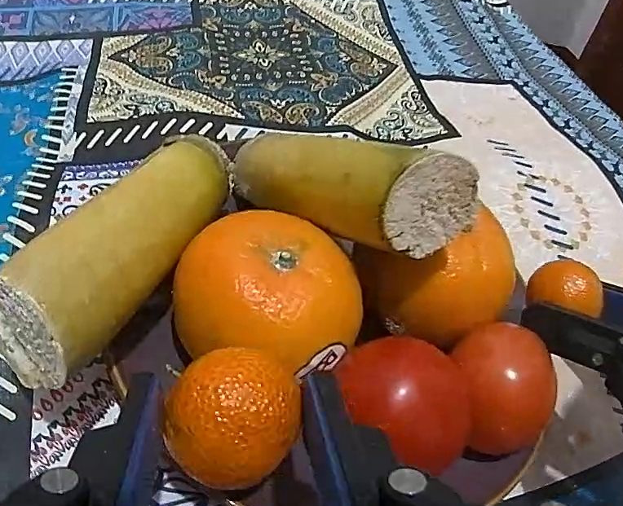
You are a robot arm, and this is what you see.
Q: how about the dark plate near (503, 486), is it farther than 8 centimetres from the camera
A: yes
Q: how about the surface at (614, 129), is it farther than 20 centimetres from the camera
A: yes
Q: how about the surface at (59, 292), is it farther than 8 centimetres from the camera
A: yes
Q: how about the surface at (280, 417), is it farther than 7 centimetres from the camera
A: yes
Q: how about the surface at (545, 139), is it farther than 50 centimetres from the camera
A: no
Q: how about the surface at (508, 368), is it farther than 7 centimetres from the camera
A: yes
